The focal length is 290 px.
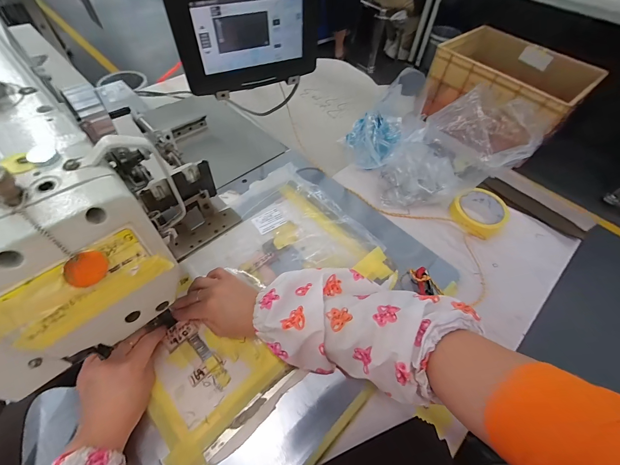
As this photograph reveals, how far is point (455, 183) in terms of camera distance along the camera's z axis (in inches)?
21.02

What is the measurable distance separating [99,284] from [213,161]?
1.420ft

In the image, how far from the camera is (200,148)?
1.982 feet

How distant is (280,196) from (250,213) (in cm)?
6.5

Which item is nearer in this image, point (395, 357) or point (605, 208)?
point (395, 357)

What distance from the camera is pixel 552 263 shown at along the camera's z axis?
0.50 metres

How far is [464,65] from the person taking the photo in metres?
1.86

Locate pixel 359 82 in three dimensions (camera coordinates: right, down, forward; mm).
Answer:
(137, -413, 799)

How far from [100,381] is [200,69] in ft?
1.31

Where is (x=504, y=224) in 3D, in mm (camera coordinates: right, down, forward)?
(353, -15, 527)

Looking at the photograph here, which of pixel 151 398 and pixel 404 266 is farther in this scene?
pixel 404 266

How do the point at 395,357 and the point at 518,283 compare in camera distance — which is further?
the point at 518,283

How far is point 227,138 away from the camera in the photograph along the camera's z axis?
0.63 m

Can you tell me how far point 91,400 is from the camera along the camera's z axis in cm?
29.4

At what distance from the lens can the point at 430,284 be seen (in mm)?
456

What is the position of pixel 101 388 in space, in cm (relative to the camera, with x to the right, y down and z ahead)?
(-20.9, 15.7, 29.1)

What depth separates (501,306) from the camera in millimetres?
451

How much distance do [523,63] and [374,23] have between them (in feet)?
3.71

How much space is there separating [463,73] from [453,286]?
1994 millimetres

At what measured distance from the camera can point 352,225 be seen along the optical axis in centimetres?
50.2

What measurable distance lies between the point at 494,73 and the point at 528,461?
214.5 cm

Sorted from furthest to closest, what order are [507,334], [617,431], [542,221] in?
[542,221]
[507,334]
[617,431]

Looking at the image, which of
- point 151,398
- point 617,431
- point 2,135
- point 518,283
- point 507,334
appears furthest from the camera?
point 518,283
